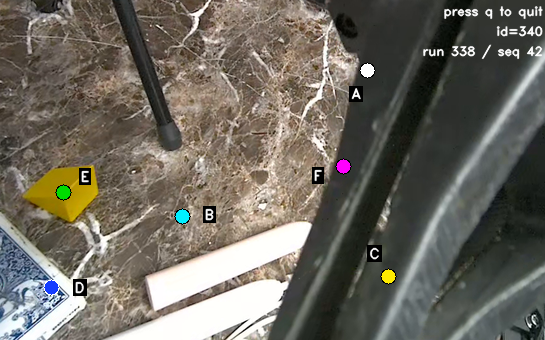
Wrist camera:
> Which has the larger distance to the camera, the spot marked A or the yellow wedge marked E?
the yellow wedge marked E
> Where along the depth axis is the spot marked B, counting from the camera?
0.391 m
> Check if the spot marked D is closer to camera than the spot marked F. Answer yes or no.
no
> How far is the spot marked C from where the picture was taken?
0.060 m
